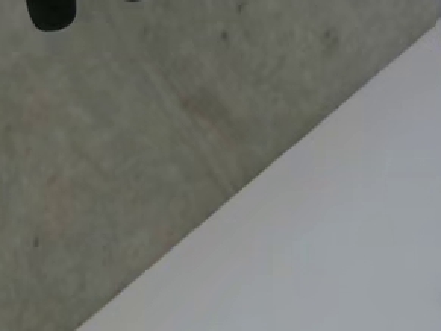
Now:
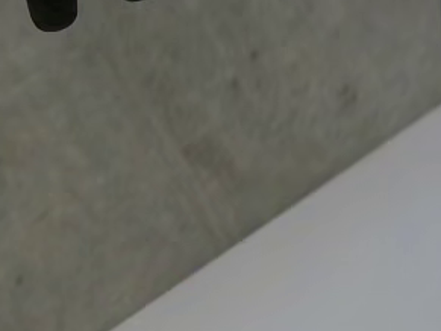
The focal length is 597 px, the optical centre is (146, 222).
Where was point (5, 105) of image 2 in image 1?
[7, 70]
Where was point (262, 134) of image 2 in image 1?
[255, 81]
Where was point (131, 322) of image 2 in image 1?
[150, 272]
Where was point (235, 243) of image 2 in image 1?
[239, 188]
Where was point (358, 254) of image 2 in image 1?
[371, 174]
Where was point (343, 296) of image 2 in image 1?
[367, 210]
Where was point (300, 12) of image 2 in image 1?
out of view
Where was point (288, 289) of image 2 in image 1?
[309, 214]
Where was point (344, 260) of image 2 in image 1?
[359, 182]
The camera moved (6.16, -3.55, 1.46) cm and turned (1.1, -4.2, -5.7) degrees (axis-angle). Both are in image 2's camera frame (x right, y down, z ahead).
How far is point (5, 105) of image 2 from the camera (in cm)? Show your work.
Same point in image 1: (7, 70)
Lens distortion: small
Without the rotation = (7, 70) rotated by (-1.1, 4.2, 5.7) degrees = (68, 73)
Disparity in x = 68 − 5 = 63 px
Pixels from centre = 68 − 146 = -78 px
Depth = (focal length × move right − pixels from centre × move ahead) ÷ disparity = (597 × 6.16 − (-78) × 1.46) ÷ 63 = (3677.52 − (-113.88)) ÷ 63 = 3791.4 ÷ 63 = 60.2 cm
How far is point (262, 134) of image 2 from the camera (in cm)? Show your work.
Same point in image 1: (255, 81)
Lens distortion: small
Without the rotation = (255, 81) rotated by (-1.1, 4.2, 5.7) degrees = (313, 105)
Disparity in x = 313 − 262 = 51 px
Pixels from centre = 313 − 146 = 167 px
Depth = (focal length × move right − pixels from centre × move ahead) ÷ disparity = (597 × 6.16 − 167 × 1.46) ÷ 51 = (3677.52 − 243.82) ÷ 51 = 3433.7 ÷ 51 = 67.3 cm
